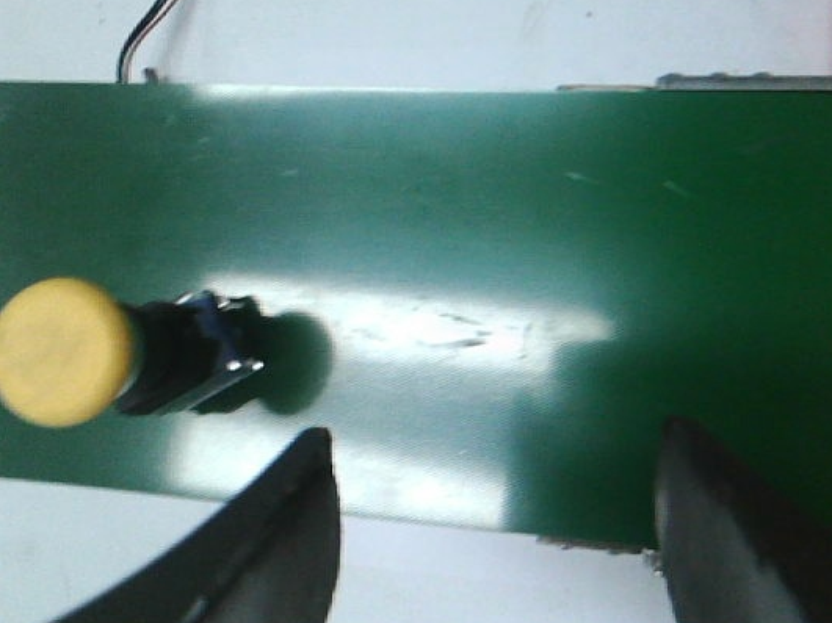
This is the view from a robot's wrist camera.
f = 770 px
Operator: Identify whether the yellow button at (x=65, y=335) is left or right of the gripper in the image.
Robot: Left, I think.
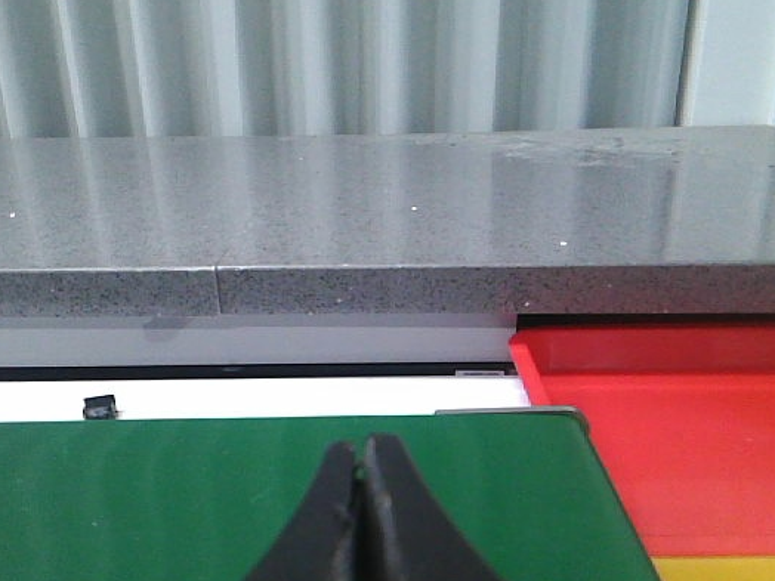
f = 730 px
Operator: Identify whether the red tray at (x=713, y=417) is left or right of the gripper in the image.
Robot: Right, I think.
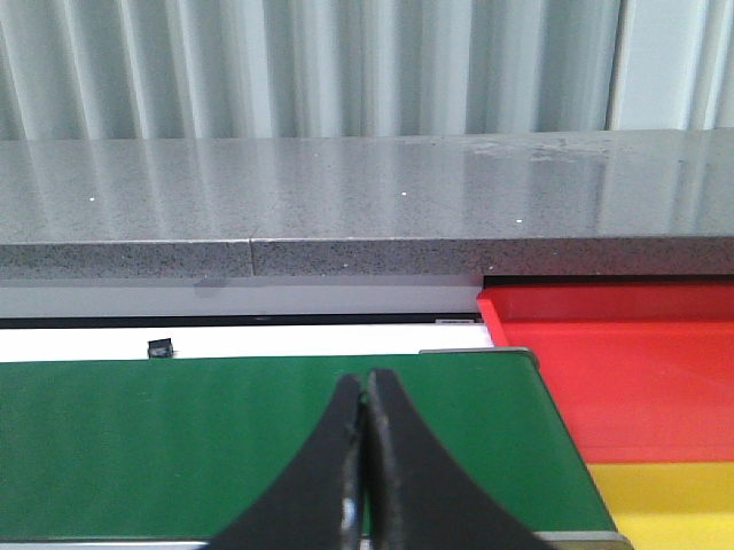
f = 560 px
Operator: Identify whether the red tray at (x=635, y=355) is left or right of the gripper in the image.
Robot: Right, I think.
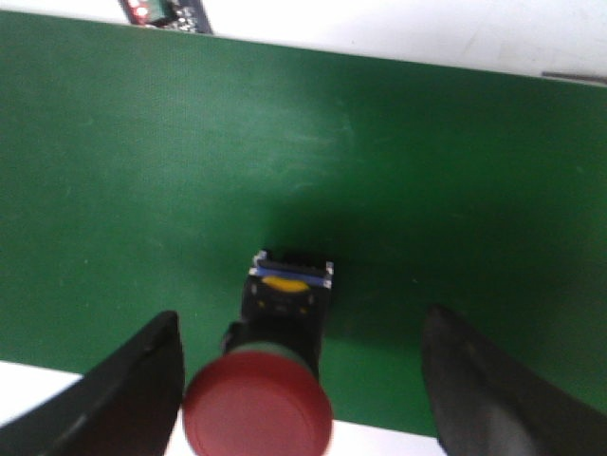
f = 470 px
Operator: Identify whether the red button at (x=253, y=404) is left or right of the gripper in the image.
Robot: Left, I think.
